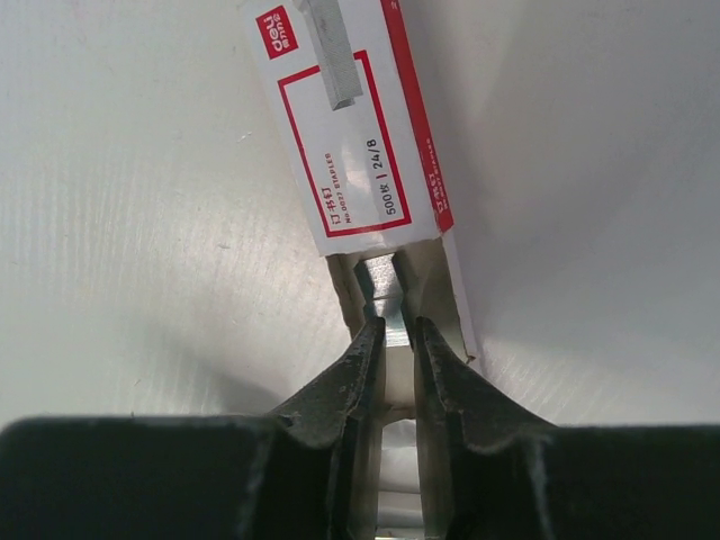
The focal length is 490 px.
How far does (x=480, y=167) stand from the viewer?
12.9 centimetres

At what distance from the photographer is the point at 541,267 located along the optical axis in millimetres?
134

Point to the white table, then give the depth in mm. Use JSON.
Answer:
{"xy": [92, 224], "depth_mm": 178}

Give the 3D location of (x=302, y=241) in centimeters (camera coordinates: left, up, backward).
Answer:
(1.8, 0.9, -15.5)

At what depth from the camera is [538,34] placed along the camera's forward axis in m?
0.11

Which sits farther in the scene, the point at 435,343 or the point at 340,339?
the point at 340,339

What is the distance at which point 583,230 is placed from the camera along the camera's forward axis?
0.13 meters

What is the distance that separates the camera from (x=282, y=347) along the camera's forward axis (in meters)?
0.17

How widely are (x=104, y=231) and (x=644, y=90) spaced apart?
17.5cm

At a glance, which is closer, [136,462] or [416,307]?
[136,462]

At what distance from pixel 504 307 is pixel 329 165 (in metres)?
0.07

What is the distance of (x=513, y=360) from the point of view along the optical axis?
148 mm

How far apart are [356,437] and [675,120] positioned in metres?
0.11

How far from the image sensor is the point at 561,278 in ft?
0.44

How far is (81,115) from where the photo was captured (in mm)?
163

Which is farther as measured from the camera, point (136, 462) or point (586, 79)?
point (586, 79)

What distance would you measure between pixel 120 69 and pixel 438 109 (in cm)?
9.8

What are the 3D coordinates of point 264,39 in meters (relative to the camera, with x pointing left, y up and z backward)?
(0.023, 0.057, -0.121)
